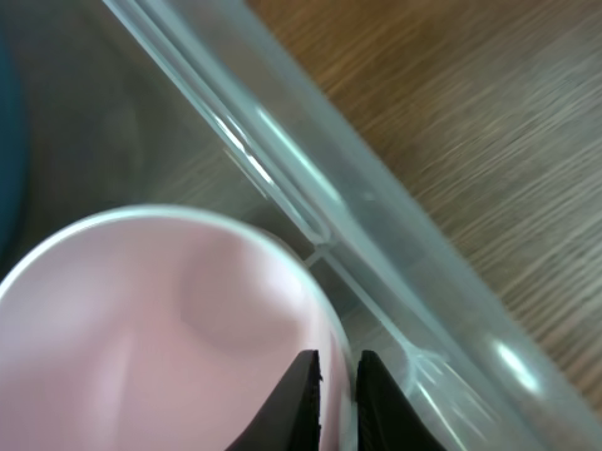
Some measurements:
Give the depth of pixel (375, 130) relative to the camera. Give it in centimeters.
Its depth is about 17.8 centimeters.
Quick one: depth of pixel (512, 39)? Give it in centimeters.
Maybe 17.3 centimeters.
Depth to pixel (551, 83), please. Give it in centimeters.
Its depth is about 17.2 centimeters.
Distance of pixel (596, 371) from the lens? Give it in centimeters.
17.3 centimeters.
